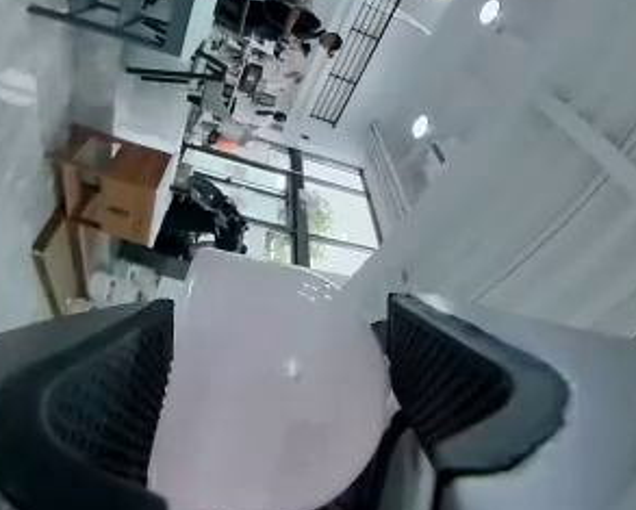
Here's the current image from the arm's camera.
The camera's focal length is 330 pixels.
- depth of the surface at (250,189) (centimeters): 660
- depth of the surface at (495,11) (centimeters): 527
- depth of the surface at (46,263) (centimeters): 194
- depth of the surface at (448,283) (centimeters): 272
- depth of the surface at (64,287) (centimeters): 244
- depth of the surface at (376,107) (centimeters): 816
